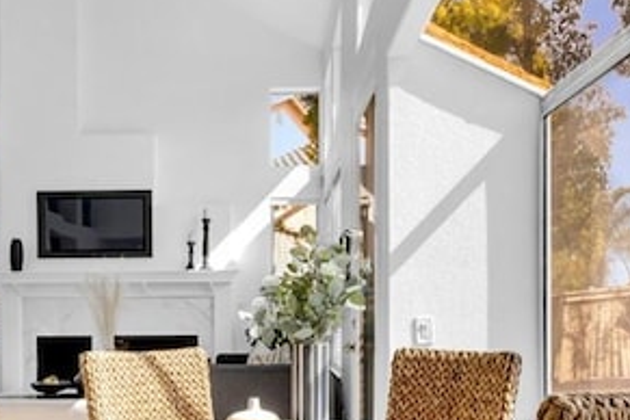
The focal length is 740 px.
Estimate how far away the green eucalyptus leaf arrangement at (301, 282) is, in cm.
173.1
